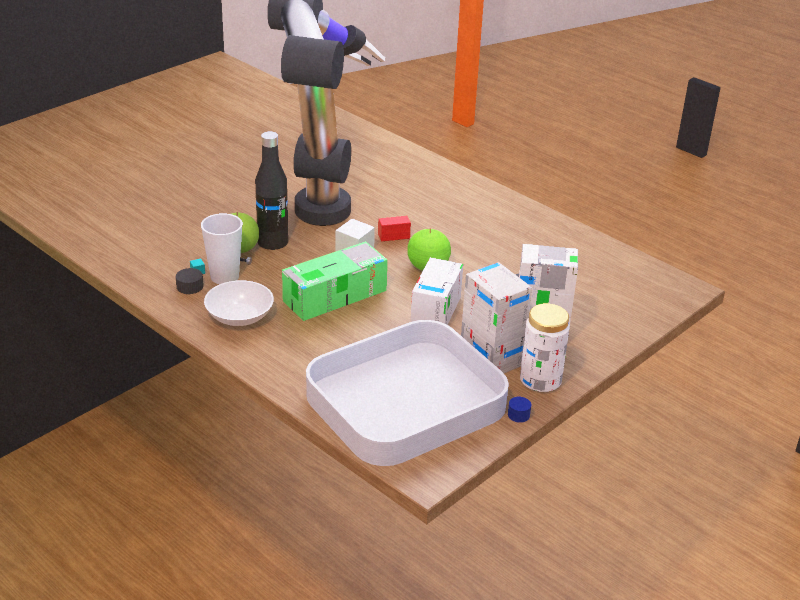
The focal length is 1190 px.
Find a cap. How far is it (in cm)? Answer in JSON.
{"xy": [519, 409], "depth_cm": 189.7}
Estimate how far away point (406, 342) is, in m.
2.05
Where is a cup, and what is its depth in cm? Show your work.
Position in the image: (222, 246)
Edge pixels: (221, 214), (221, 283)
Apparent span = 283 - 214 = 69 px
Real span ~ 12.7 cm
Distance = focal length * real span / apparent span = 1190 * 12.7 / 69 = 219.0 cm
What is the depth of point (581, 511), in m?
3.02
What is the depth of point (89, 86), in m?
2.81
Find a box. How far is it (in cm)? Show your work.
Position in the image: (496, 315)
Edge pixels: (490, 361), (500, 264)
Apparent span = sqrt((500 - 490)**2 + (361 - 264)**2) = 98 px
Real span ~ 16.3 cm
Distance = focal length * real span / apparent span = 1190 * 16.3 / 98 = 197.9 cm
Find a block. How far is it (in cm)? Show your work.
Position in the image: (394, 228)
Edge pixels: (378, 230), (410, 226)
Apparent span = sqrt((410 - 378)**2 + (230 - 226)**2) = 32 px
Real span ~ 6.5 cm
Distance = focal length * real span / apparent span = 1190 * 6.5 / 32 = 241.7 cm
